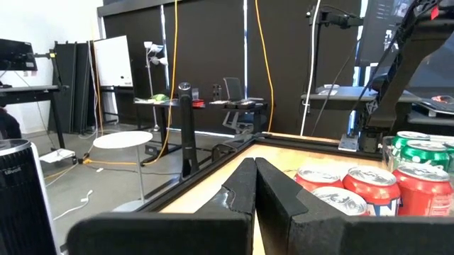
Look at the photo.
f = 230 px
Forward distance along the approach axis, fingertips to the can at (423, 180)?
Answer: About 15.8 cm.
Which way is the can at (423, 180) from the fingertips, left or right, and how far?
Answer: Should be 24.0 cm right.
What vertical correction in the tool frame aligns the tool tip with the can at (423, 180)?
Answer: Approximately 10.6 cm down.
